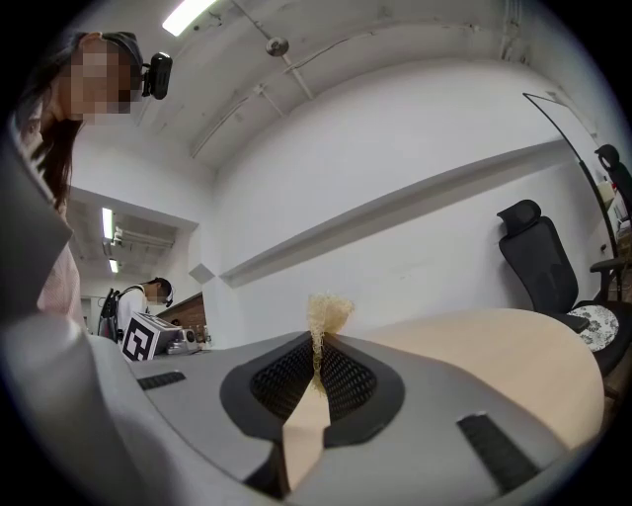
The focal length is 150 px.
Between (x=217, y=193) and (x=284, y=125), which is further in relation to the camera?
(x=217, y=193)

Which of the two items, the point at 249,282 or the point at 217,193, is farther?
the point at 217,193

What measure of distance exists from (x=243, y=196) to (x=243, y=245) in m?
0.513

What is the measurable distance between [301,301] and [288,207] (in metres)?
0.691

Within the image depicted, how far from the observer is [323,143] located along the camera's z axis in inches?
39.30

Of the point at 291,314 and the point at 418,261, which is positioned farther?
the point at 291,314

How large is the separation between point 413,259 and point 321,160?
90.4 centimetres

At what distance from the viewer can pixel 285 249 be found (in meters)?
1.153

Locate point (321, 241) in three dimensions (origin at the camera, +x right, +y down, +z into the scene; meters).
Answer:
(0.030, -0.086, 1.043)

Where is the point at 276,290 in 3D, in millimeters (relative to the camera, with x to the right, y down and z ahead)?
(-322, 290, 1155)

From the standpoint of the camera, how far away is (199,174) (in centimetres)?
148.4

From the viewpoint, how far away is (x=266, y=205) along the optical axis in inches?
45.29

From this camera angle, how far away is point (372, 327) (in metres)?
0.807

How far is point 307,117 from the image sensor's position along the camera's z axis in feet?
3.737

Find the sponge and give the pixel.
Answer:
[326,313]

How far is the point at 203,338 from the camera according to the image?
5.196ft

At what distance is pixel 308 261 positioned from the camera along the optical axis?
1.065 metres

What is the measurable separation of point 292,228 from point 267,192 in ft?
1.531
